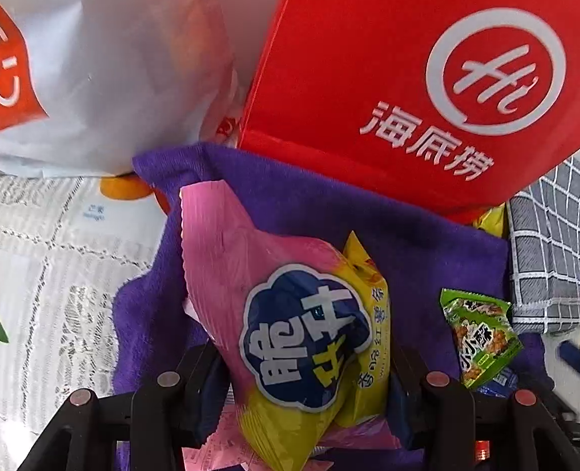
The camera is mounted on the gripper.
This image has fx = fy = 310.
### Need depth of the surface at (319, 99) from the camera. I need it in inches. A rough figure will do.
6 in

### Need depth of the surface at (536, 151) from the camera. I need it in inches. A rough figure will do.
6 in

### Need depth of the surface at (151, 57) from the camera. I need it in inches. A rough figure will do.
5 in

### Need depth of the surface at (84, 30) from the camera. I need it in inches. A rough figure will do.
3 in

